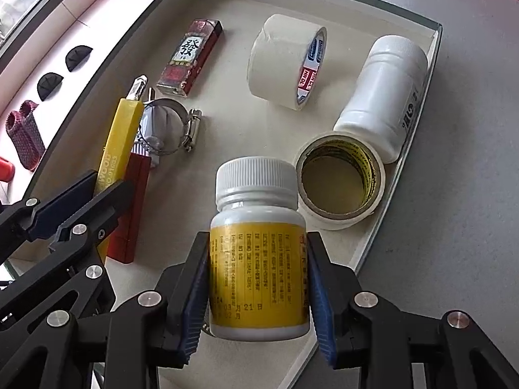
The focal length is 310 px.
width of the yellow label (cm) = 3.1
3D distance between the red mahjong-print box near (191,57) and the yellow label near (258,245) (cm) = 16.1
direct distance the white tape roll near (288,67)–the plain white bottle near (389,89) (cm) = 5.4
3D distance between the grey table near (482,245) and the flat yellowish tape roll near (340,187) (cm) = 10.2
